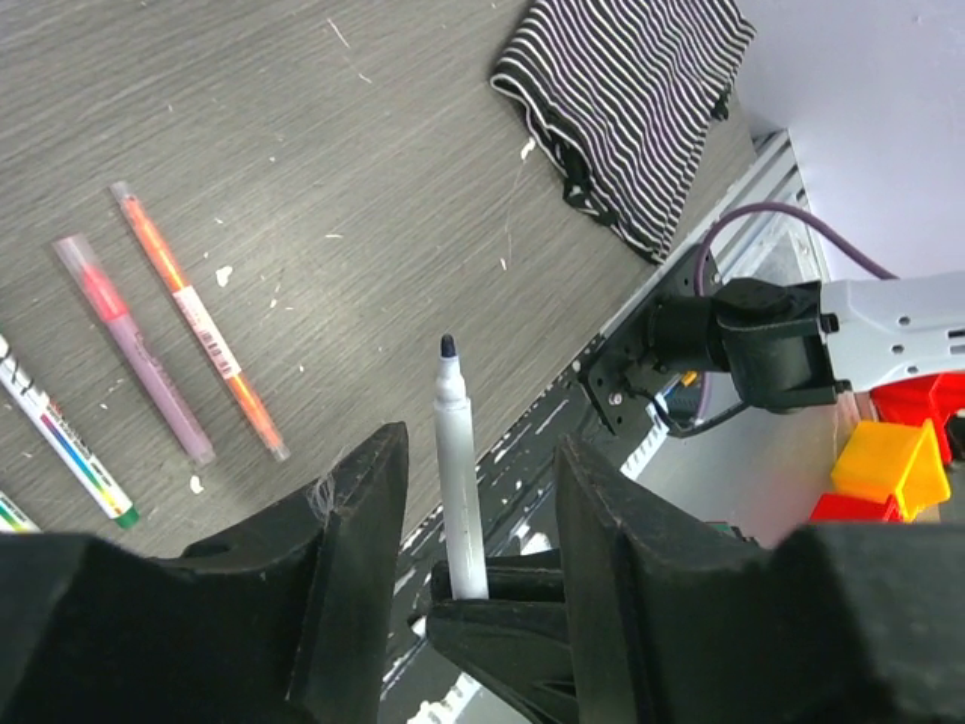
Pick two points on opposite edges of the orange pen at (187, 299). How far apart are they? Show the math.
True size ≈ 15.5 cm
Endpoints: (117, 182), (283, 459)
Apparent size = √((283 - 117)² + (459 - 182)²) = 323 px
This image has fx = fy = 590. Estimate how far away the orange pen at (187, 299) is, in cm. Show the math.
Depth = focal length · true size / apparent size = 590 · 15.5 / 323 = 28.3 cm
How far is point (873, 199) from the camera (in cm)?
64.0
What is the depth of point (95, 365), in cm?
26.7
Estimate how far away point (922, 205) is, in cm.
61.1
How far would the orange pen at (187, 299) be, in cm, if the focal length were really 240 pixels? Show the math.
Depth = focal length · true size / apparent size = 240 · 15.5 / 323 = 11.5 cm
